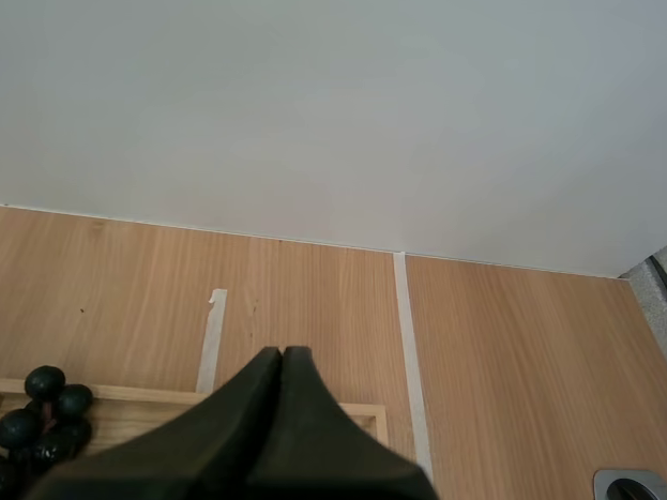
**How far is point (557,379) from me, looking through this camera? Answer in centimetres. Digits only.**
37.2

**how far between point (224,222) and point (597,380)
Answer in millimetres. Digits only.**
373

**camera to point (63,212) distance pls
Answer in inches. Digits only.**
14.2

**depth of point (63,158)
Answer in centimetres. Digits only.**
30.8

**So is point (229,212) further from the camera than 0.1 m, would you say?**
Yes

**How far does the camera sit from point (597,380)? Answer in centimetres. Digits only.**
38.0

